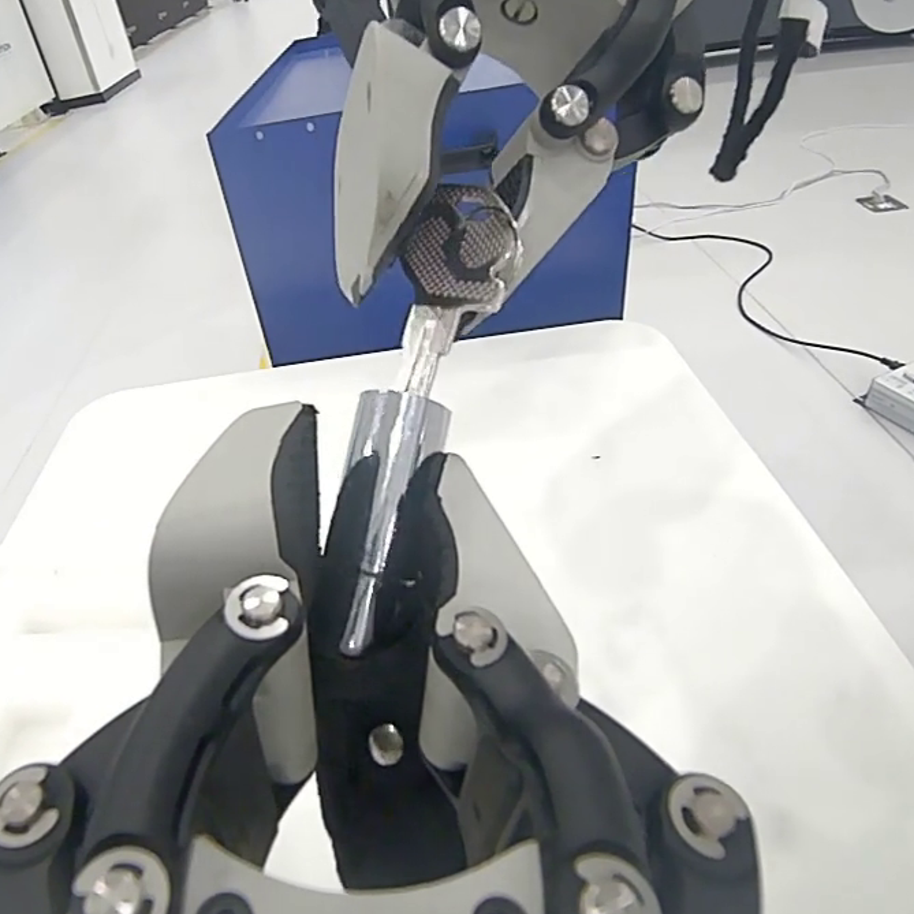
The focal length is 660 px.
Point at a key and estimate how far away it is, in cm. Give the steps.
Position in the image: (463, 262)
Edges: (401, 262), (487, 315)
Apparent span = √((487 - 401)² + (315 - 262)²) = 101 px
True span ≈ 2.1 cm
Distance = focal length · true span / apparent span = 660 · 2.1 / 101 = 13.7 cm
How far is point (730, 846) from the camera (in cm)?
6.6
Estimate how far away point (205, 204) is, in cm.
311.1
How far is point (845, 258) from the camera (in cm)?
187.0
